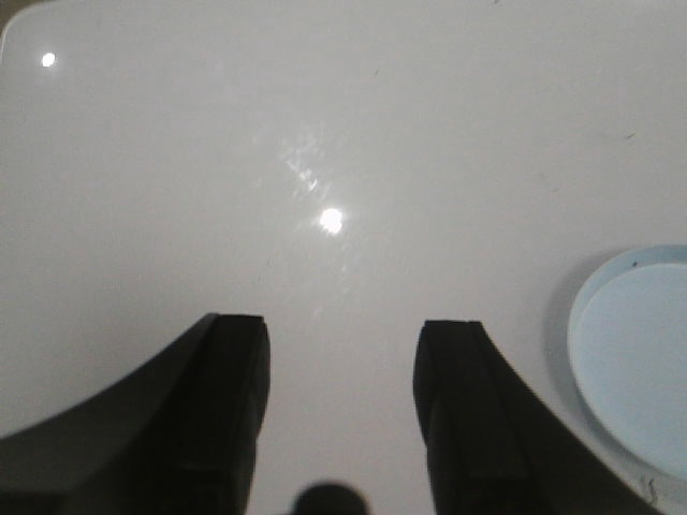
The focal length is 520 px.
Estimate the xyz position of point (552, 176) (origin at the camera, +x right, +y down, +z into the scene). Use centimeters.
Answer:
(19.4, -5.3, 49.4)

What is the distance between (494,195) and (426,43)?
0.201 meters

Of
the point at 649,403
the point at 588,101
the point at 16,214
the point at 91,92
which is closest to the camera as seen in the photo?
the point at 649,403

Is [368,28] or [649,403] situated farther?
[368,28]

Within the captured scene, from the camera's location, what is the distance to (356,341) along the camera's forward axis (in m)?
0.454

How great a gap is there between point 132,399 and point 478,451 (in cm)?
5.2

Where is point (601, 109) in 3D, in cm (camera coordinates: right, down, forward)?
(25.0, -12.0, 51.6)

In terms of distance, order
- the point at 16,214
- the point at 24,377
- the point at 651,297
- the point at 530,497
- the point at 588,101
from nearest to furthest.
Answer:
the point at 530,497, the point at 651,297, the point at 24,377, the point at 588,101, the point at 16,214

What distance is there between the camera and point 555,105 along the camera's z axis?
0.525 meters

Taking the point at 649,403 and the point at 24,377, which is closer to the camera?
the point at 649,403

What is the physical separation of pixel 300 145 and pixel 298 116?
37 mm

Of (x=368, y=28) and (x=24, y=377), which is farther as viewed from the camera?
(x=368, y=28)

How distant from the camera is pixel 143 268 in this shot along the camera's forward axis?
513 millimetres

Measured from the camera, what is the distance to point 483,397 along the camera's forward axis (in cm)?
8.9

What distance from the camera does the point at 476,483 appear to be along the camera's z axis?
72mm

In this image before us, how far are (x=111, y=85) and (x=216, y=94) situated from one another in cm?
13.4

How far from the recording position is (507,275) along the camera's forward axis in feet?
1.511

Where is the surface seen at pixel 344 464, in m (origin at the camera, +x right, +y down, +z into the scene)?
(0.000, 0.180, 0.415)

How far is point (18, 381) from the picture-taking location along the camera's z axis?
0.482 meters

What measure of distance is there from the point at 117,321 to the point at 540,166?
16.62 inches

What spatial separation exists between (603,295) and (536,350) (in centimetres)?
7.4

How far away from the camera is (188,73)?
0.613 meters

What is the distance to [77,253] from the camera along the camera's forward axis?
53.1cm
